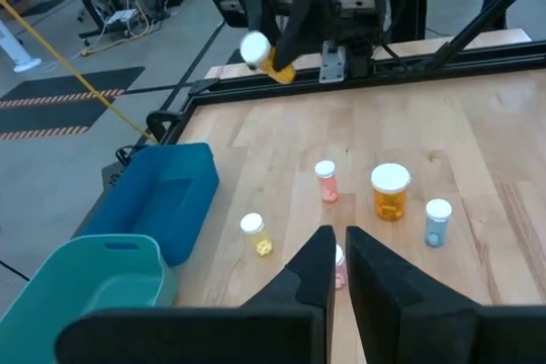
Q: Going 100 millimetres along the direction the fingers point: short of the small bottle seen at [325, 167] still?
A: yes
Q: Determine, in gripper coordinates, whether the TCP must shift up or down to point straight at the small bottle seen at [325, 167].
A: down
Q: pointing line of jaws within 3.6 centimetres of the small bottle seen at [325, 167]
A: no
